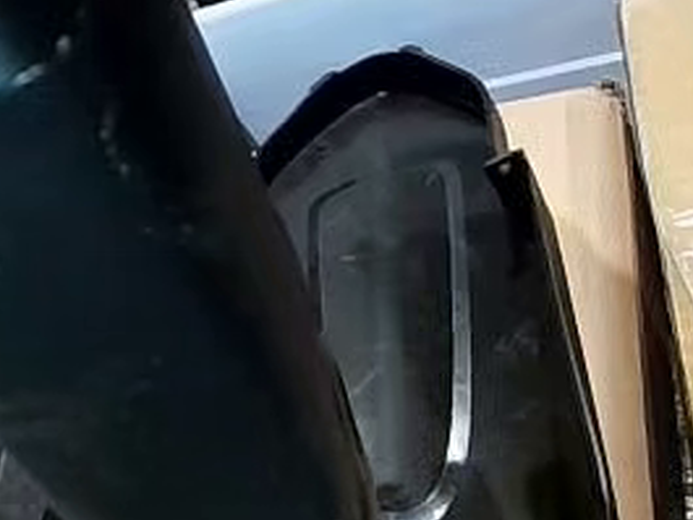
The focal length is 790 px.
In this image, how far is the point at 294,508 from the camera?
0.09m

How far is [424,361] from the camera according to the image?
277 mm

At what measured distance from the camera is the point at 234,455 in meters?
0.08

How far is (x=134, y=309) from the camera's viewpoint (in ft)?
0.22

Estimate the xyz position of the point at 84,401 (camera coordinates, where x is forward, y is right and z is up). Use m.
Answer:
(0.071, -0.024, -0.013)

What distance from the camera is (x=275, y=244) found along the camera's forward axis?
0.258ft

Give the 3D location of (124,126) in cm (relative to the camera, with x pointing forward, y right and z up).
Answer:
(5.8, -1.7, 1.0)

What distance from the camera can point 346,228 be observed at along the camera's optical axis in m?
0.34

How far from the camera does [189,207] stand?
65mm

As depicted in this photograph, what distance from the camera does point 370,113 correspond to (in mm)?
390

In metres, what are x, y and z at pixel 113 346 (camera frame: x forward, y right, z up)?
(0.068, -0.020, -0.007)

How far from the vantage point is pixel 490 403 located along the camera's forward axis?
0.26 meters
